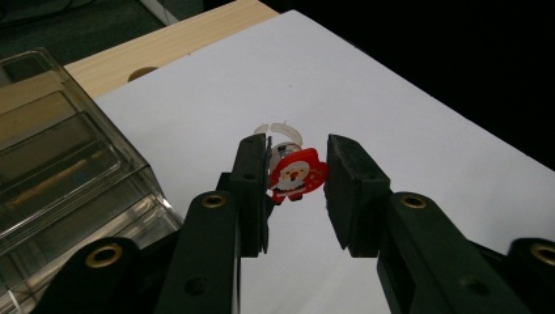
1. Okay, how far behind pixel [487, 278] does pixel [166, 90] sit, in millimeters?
approx. 267 millimetres
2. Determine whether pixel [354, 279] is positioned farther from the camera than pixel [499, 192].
no
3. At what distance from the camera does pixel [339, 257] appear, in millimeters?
approx. 241 millimetres
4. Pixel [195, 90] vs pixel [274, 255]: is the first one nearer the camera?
no
